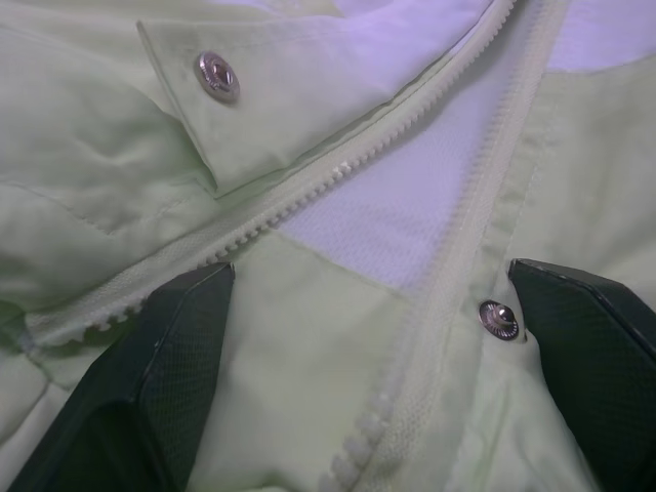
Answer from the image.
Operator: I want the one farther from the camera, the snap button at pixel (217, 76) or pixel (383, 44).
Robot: Pixel (383, 44).
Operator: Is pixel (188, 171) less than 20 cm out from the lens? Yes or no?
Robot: Yes.
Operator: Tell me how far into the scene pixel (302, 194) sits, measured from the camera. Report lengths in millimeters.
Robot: 107 mm.
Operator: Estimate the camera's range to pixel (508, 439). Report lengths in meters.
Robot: 0.076 m.
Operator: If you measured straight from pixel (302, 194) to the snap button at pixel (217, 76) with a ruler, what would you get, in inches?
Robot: 1.4 in.
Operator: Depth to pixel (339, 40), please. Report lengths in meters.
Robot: 0.122 m.
